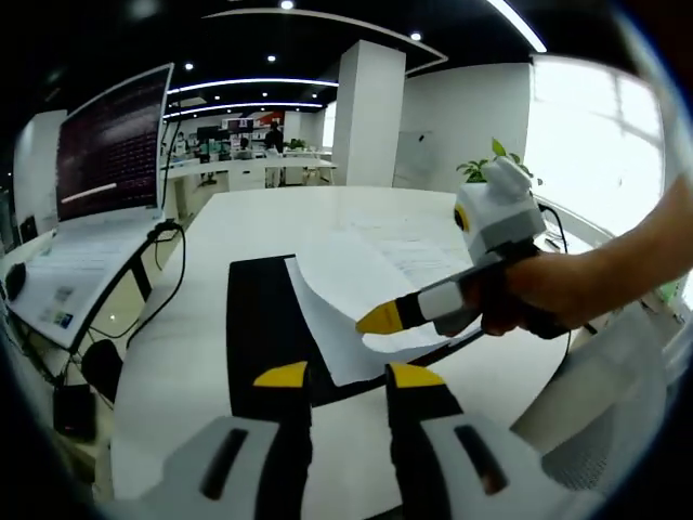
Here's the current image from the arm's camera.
<question>What's the range from the camera to point (177, 366)?</question>
<answer>0.195 meters</answer>
<question>what depth is the white pillar seen at (367, 114) at</question>
<answer>2.542 meters</answer>
<question>At what distance from the camera does point (350, 299) appear?</question>
<answer>0.349 meters</answer>
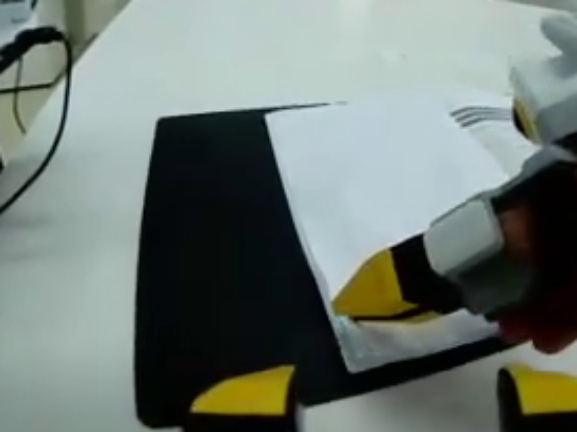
<question>What's the range from the camera to the folder seen at (211, 275)?</question>
<answer>0.279 meters</answer>
<question>what depth is point (498, 13) at</question>
<answer>0.936 meters</answer>
<question>At what distance from the camera does point (34, 293) appear?</question>
<answer>0.261 meters</answer>
